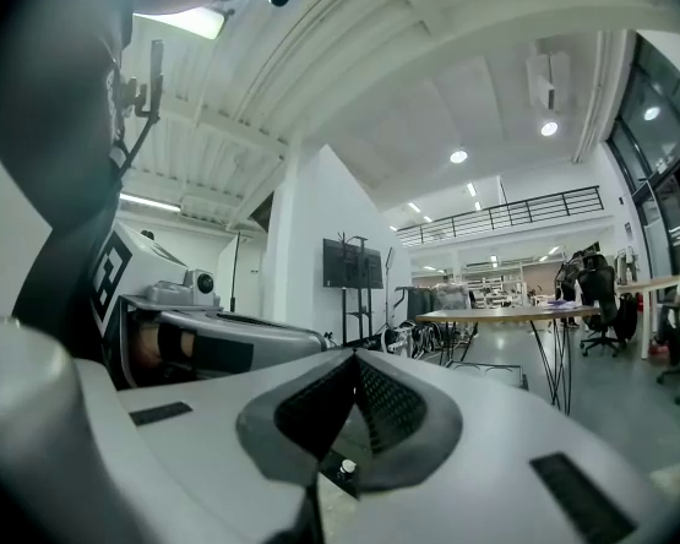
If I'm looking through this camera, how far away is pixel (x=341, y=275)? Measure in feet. 8.6 feet
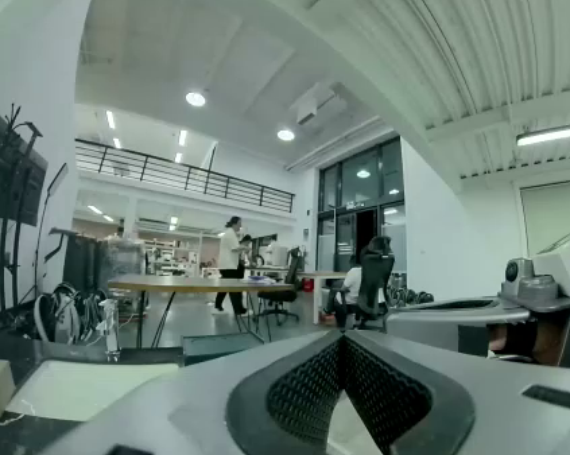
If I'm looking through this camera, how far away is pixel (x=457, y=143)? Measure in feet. 6.8 feet
